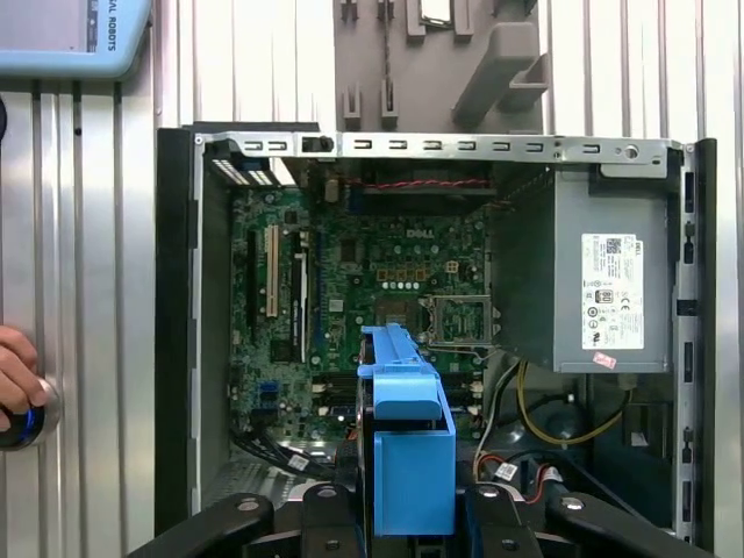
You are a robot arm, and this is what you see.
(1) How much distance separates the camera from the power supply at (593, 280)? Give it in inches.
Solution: 12.2 inches
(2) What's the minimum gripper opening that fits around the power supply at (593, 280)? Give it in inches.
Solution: 5.9 inches
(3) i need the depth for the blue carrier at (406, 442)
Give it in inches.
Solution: 4.7 inches
